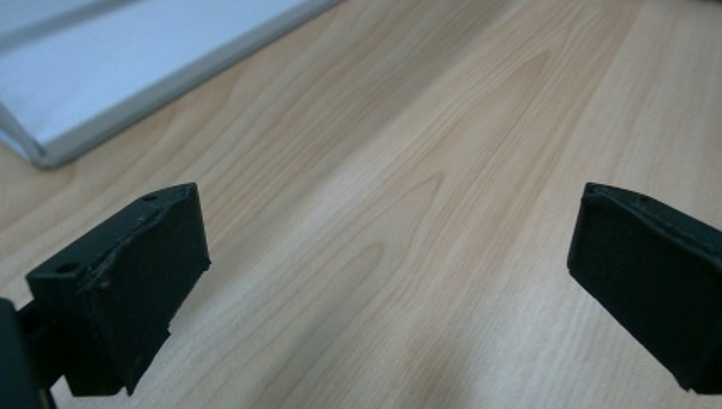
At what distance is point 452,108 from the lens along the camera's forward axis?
20.3cm

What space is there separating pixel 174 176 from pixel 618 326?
0.611 ft

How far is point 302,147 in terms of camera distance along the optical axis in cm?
17.7

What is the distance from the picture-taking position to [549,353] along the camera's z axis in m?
0.126

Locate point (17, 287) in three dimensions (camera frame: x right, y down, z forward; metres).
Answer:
(-0.118, 0.028, 0.126)

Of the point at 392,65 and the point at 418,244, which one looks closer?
the point at 418,244

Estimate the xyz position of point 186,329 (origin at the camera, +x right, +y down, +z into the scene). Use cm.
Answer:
(-5.8, 4.2, 12.3)

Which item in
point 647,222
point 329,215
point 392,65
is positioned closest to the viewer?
point 647,222

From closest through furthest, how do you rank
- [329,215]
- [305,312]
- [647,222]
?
1. [647,222]
2. [305,312]
3. [329,215]

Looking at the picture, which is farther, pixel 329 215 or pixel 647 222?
pixel 329 215

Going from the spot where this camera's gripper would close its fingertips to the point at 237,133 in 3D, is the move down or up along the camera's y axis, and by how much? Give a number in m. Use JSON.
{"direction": "up", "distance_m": 0.030}

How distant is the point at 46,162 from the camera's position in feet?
0.504

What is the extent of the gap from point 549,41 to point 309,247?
23.0 centimetres

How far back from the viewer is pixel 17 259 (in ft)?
0.432

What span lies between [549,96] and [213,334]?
215 millimetres

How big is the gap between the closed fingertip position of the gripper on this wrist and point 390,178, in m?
0.063

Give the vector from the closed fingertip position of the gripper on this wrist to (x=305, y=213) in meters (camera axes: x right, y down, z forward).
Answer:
(-0.028, 0.008, 0.046)

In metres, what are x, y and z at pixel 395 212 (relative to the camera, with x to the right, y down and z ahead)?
(0.015, 0.003, 0.158)

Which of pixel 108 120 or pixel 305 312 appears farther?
pixel 108 120

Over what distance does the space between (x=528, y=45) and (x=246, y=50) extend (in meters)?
0.187

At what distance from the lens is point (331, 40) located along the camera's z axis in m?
0.235

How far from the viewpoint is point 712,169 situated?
189mm

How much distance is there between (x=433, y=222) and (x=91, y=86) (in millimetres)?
171

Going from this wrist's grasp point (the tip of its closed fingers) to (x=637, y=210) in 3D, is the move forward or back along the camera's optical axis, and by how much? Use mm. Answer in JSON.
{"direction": "back", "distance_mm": 35}

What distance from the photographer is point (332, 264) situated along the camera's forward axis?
141 millimetres

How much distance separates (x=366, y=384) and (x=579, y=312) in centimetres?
8.3

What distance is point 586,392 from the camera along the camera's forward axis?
120mm
